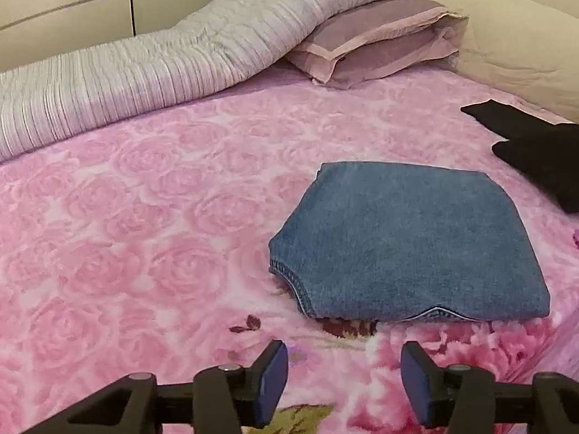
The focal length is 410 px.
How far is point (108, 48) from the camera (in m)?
0.915
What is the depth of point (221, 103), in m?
0.843
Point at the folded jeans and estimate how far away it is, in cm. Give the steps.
Pixel: (405, 244)
Endpoints: (269, 242), (530, 242)
Size in pixels = 530 - 269 = 261 px
Physical size ~ 28.5 cm
Distance = focal length * physical size / size in pixels = 410 * 28.5 / 261 = 44.8 cm
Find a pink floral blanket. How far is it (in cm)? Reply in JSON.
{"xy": [106, 230], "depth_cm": 50.2}
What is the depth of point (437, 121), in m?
0.816
